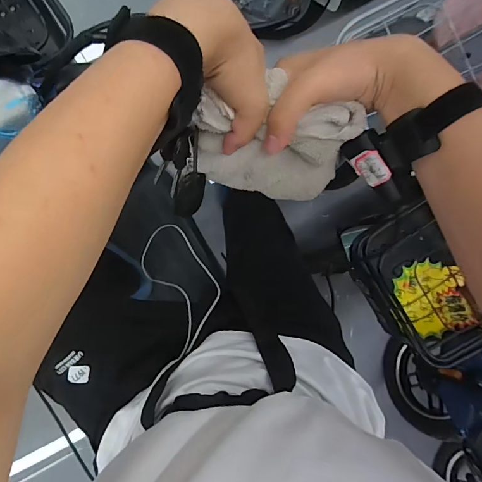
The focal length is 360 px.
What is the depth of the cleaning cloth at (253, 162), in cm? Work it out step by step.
Opposite edges: (192, 121), (367, 121)
Real size: about 15.7 cm
Size in the image = 367 - 192 = 175 px
Depth = focal length * real size / size in the image = 360 * 15.7 / 175 = 32.3 cm
